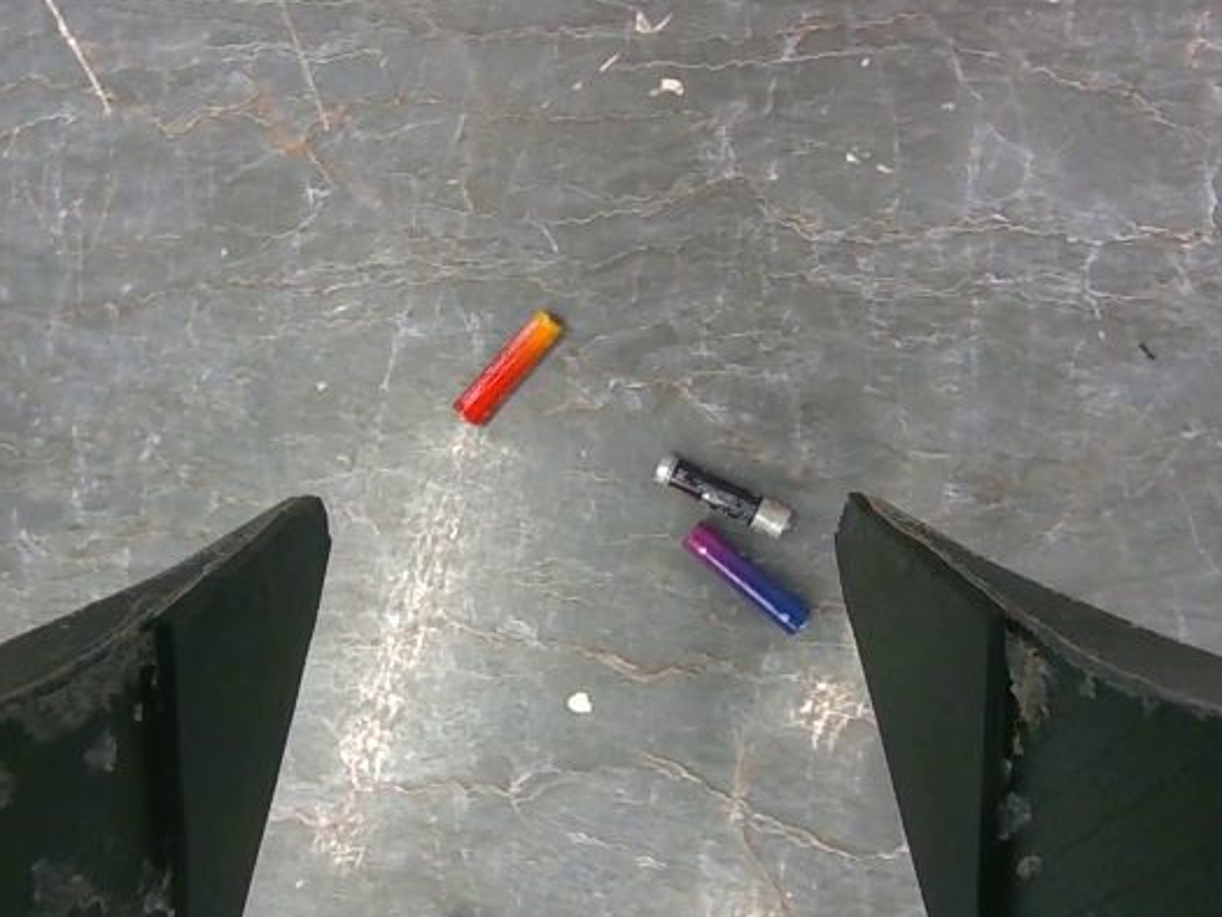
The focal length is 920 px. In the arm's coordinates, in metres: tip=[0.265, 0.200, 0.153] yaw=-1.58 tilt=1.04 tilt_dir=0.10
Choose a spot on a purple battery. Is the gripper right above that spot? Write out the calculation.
Purple battery: pixel (721, 556)
Where the gripper would land: (658, 529)
Error right in the image ≈ 0.019 m
Error up in the image ≈ -0.008 m
Image right, in the arm's axes = (cos(yaw), sin(yaw)) = (cos(-1.58), sin(-1.58)) = (-0.009, -1.000)
Image up, in the arm's axes = (-sin(yaw), cos(yaw)) = (1.000, -0.009)
Move = error right × image right + error up × image up = 0.019 × (-0.009, -1.000) + (-0.008) × (1.000, -0.009) = (-0.008, -0.019) m
Goal = tip + move = (0.265, 0.200) + (-0.008, -0.019) = (0.257, 0.181) m
Distance to move = √((-0.008)² + (-0.019)²) = 0.021 m
Lined up (within 0.02 m)? 0.021 ≥ 0.02, so no
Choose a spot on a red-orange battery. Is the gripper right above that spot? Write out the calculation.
Red-orange battery: pixel (535, 339)
Where the gripper would land: (658, 529)
Error right in the image ≈ -0.038 m
Error up in the image ≈ 0.061 m
Image right, in the arm's axes = (cos(yaw), sin(yaw)) = (cos(-1.58), sin(-1.58)) = (-0.009, -1.000)
Image up, in the arm's axes = (-sin(yaw), cos(yaw)) = (1.000, -0.009)
Move = error right × image right + error up × image up = -0.038 × (-0.009, -1.000) + 0.061 × (1.000, -0.009) = (0.061, 0.037) m
Goal = tip + move = (0.265, 0.200) + (0.061, 0.037) = (0.326, 0.237) m
Distance to move = √(0.061² + 0.037²) = 0.071 m
Lined up (within 0.02 m)? 0.071 ≥ 0.02, so no
